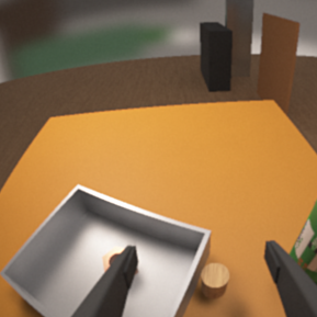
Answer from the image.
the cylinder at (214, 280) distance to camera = 183 millimetres
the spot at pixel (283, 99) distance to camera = 1944 millimetres
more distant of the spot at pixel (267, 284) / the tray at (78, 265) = the tray at (78, 265)
